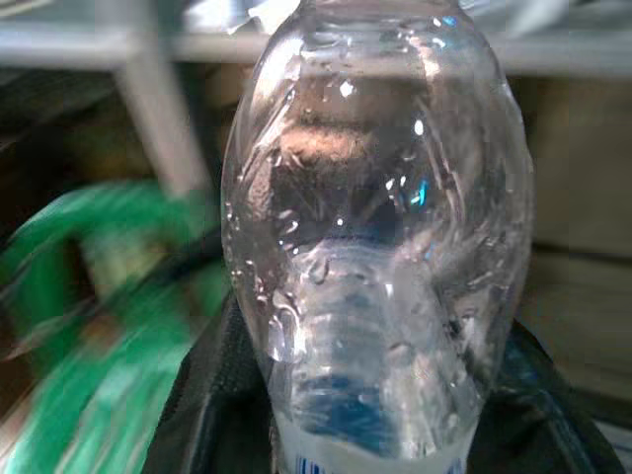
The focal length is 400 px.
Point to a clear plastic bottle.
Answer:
(381, 238)

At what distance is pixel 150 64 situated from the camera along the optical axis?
45.1 cm

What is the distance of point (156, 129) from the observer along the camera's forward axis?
502mm

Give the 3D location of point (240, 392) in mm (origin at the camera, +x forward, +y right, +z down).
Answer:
(59, -11, 23)

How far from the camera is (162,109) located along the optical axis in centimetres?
48.6

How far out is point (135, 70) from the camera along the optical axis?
44.7 centimetres

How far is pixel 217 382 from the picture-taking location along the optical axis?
0.194 ft

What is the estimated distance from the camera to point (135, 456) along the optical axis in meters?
0.586

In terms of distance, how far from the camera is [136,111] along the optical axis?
19.06 inches

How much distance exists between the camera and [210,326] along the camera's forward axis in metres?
0.069

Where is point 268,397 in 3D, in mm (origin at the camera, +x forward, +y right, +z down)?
(65, -8, 25)
